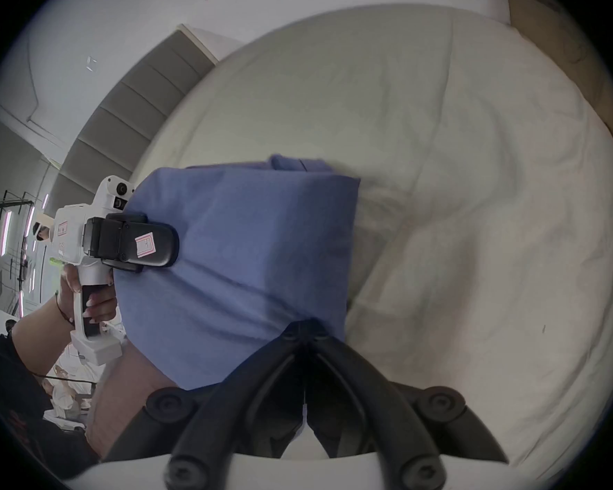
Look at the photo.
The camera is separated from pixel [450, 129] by 11.1 cm.
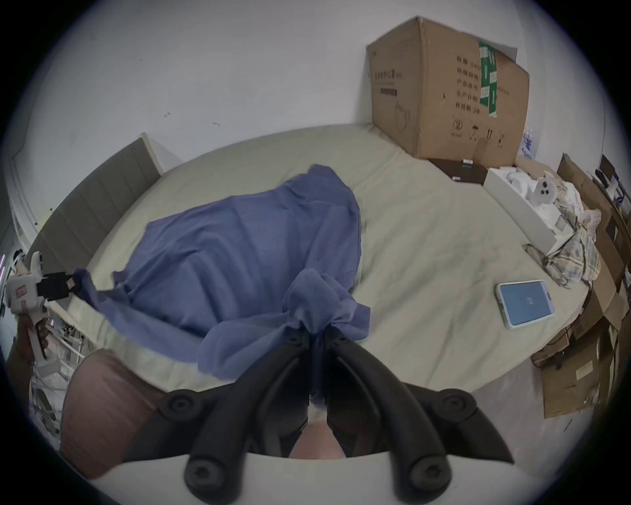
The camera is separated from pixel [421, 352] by 17.2 cm.
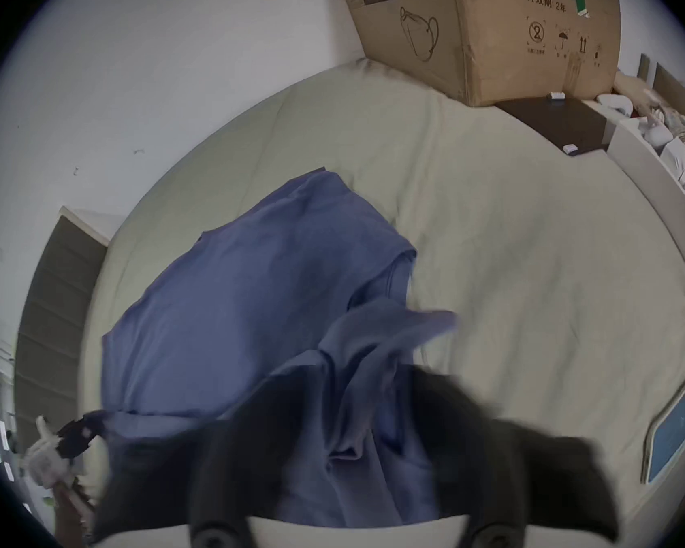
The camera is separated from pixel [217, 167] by 44.5 cm.
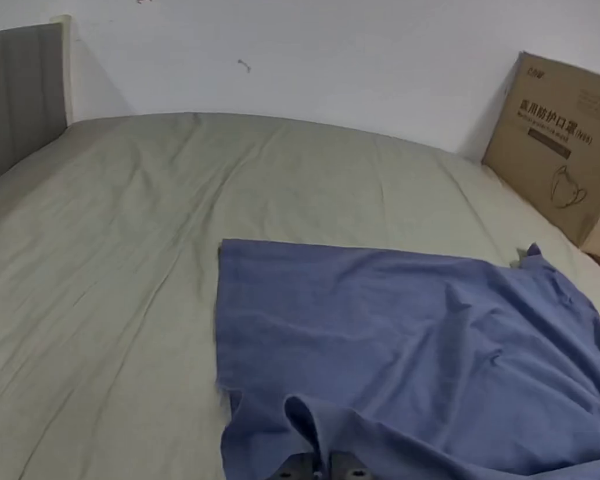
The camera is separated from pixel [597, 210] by 64.9 cm.
